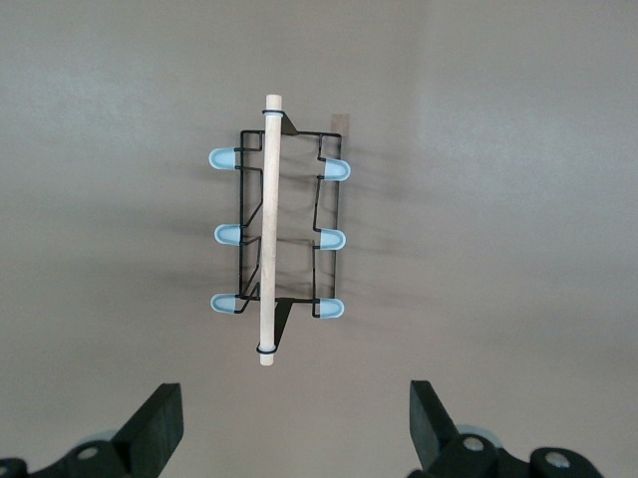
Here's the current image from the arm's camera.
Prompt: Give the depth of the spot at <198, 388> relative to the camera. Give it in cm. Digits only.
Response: 57.3

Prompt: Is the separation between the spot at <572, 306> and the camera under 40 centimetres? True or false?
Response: False

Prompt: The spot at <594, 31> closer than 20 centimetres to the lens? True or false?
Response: False

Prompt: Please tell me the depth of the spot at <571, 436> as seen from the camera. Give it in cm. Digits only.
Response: 57.1

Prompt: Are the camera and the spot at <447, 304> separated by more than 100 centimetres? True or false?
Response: False

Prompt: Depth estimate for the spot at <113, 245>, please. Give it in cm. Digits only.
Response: 53.9

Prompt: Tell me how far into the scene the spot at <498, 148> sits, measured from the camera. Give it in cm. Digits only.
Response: 50.5

